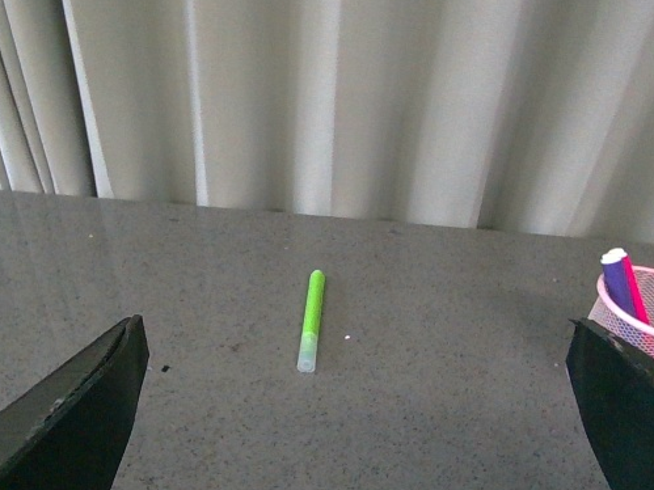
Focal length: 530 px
What depth does the camera see the spot at [216, 457] at (inches)? Digits only. 14.8
Can you measure the spot at [216, 457] to the spot at [471, 156] (inches)? Digits only. 17.2
i need the depth for the spot at [452, 332]
Measure in inches. Digits only. 20.1
